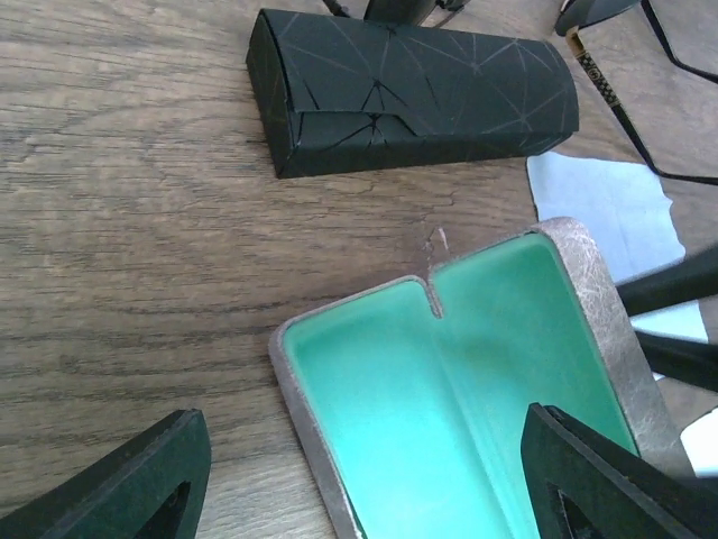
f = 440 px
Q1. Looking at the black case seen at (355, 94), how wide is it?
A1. 5.7 cm

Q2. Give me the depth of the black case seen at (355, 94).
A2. 16.0 cm

